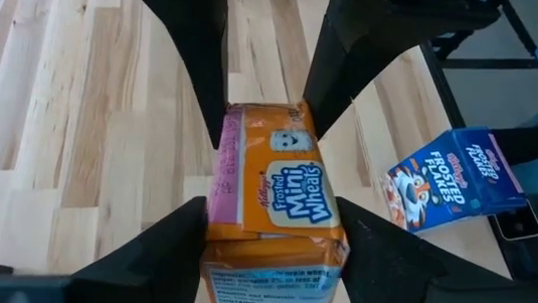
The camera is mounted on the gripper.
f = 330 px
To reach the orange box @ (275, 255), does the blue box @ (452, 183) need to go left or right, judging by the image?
left
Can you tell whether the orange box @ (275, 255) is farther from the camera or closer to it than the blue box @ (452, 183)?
closer
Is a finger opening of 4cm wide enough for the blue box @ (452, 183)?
no
